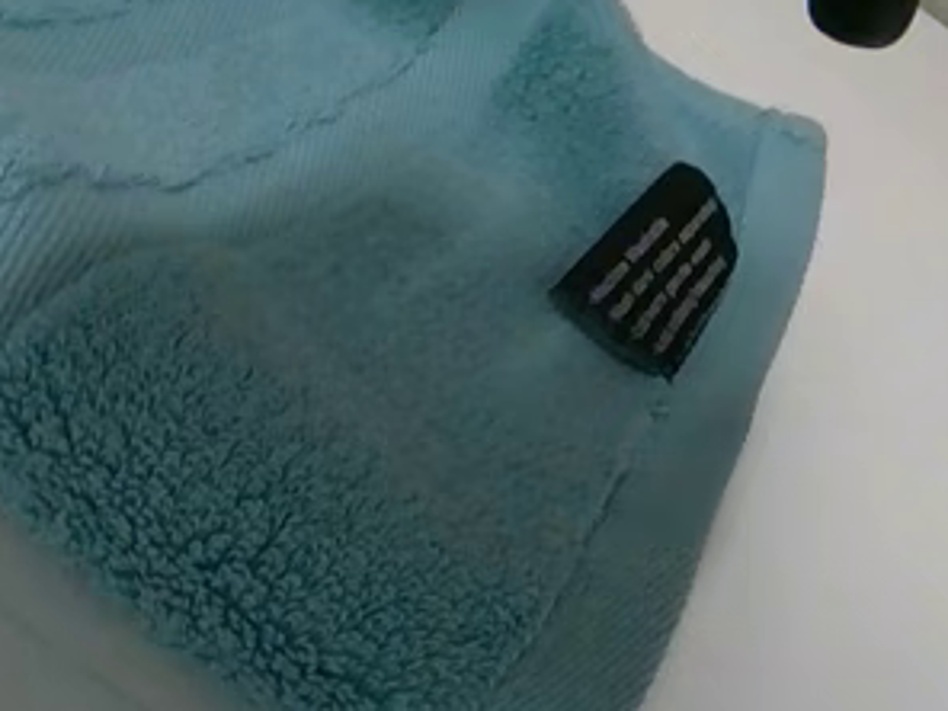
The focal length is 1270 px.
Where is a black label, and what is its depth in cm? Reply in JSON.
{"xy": [645, 264], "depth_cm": 23.7}
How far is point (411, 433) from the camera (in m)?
0.184
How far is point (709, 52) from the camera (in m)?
0.406
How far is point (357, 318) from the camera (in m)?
0.198
